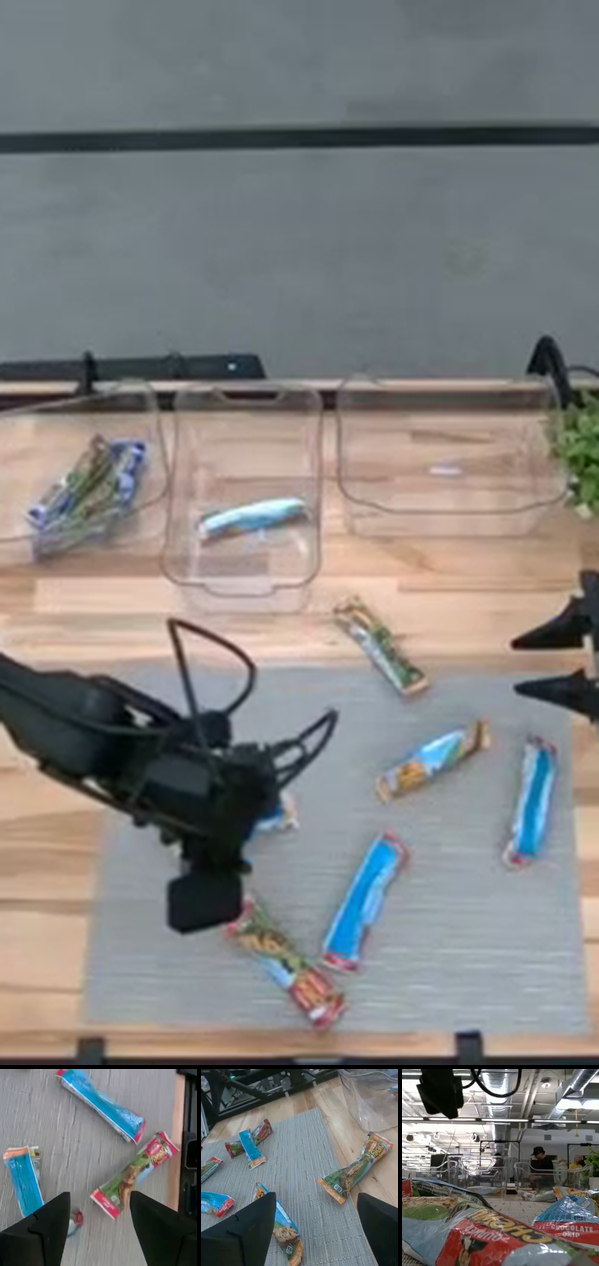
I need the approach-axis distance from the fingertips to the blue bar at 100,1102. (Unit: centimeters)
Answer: 15.2 cm
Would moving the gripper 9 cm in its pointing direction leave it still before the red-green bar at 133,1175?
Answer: Yes
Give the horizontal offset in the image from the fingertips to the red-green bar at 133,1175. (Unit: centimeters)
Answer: Right by 5.4 cm
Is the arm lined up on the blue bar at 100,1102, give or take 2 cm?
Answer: No
